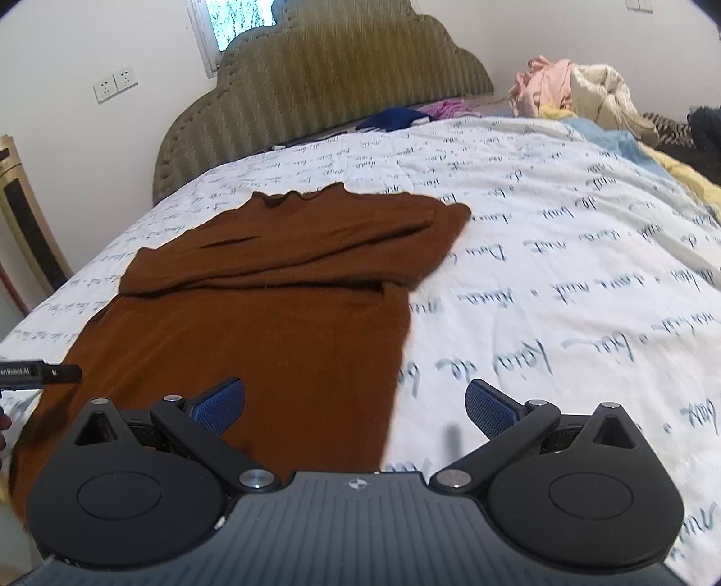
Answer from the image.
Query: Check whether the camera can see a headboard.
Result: Yes.
